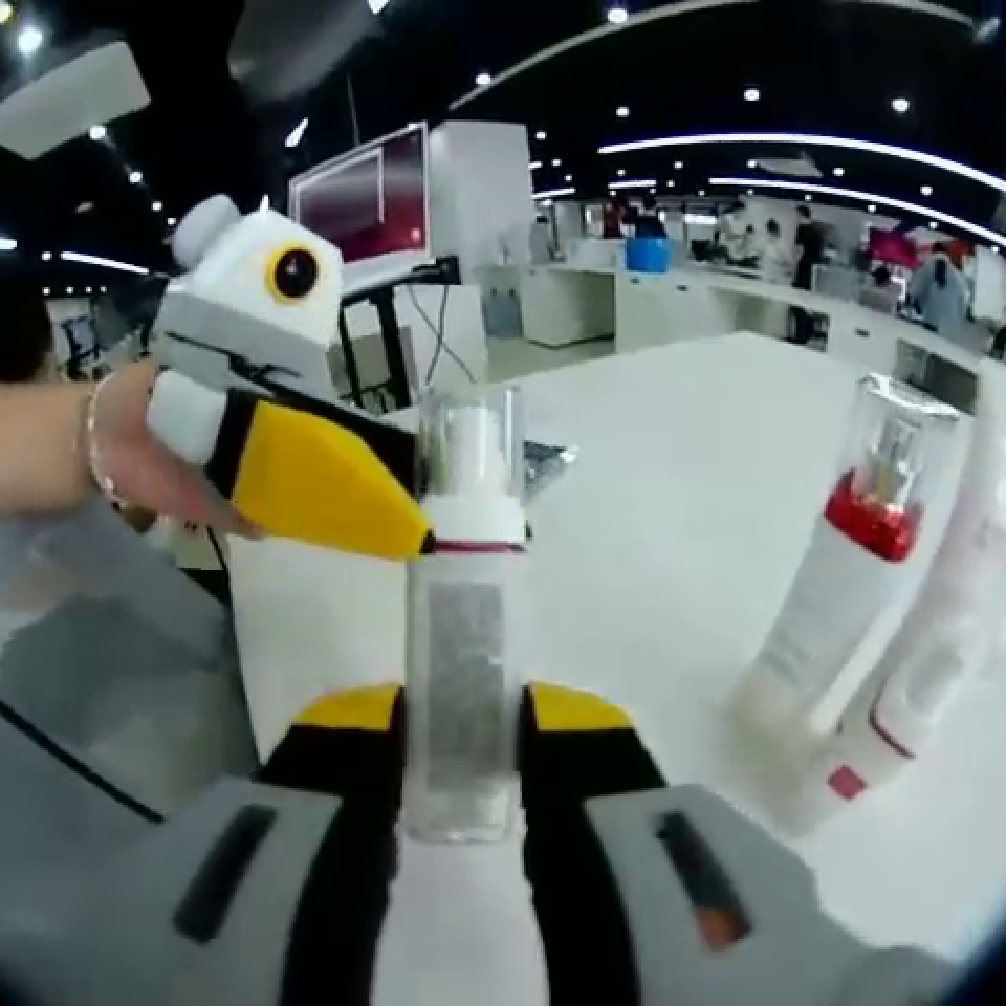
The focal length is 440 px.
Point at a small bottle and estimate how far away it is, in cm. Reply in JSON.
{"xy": [466, 598], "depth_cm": 10.2}
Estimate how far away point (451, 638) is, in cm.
10.1
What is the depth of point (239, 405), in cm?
9.9
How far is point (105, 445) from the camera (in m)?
0.155
